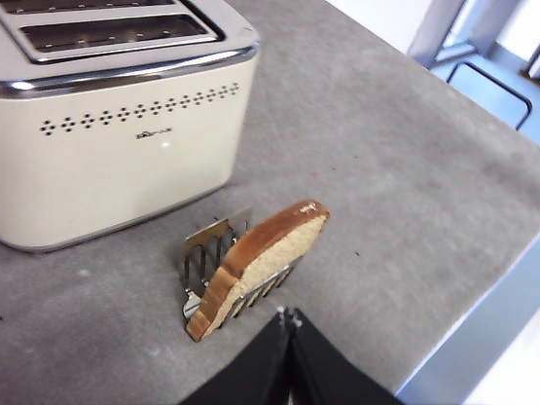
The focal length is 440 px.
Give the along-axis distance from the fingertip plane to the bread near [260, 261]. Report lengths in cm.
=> Around 17.8 centimeters
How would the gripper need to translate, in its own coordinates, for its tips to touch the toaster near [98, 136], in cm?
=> 14.3 centimeters left, 2.4 centimeters up and 22.2 centimeters forward
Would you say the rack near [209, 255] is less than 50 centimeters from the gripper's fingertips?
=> Yep
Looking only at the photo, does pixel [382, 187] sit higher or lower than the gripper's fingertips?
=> Higher
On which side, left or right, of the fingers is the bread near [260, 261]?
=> Left
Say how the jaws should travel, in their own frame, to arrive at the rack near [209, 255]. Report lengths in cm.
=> 8.1 centimeters left, 10.5 centimeters down and 29.6 centimeters forward
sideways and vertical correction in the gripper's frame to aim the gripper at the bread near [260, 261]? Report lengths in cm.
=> 2.1 centimeters left and 5.9 centimeters down
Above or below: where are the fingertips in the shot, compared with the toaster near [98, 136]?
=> Below
